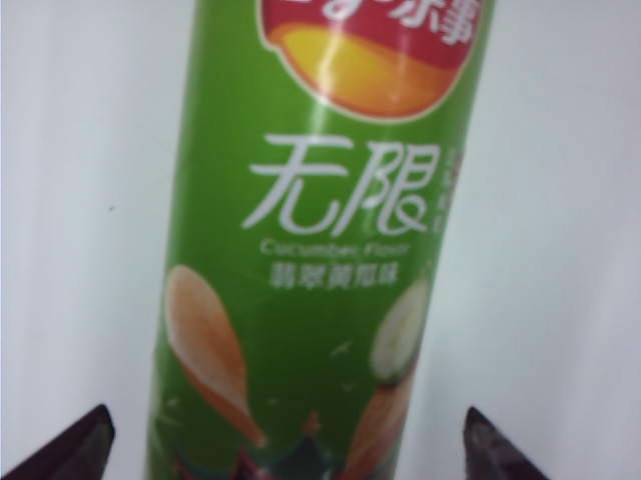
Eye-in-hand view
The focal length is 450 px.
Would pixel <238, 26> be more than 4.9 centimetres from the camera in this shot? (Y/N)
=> Y
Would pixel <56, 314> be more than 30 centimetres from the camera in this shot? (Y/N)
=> N
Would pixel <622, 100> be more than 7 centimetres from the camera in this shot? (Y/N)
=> Y
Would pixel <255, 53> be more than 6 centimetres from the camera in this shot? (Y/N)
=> Y
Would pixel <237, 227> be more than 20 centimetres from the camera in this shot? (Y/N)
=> N
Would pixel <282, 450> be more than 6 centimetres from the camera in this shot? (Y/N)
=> Y
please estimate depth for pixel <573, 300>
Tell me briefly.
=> From the viewpoint of this photo, pixel <573, 300> is 14.5 centimetres away.
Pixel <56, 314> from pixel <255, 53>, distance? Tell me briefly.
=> distance from pixel <56, 314> to pixel <255, 53> is roughly 13.4 centimetres
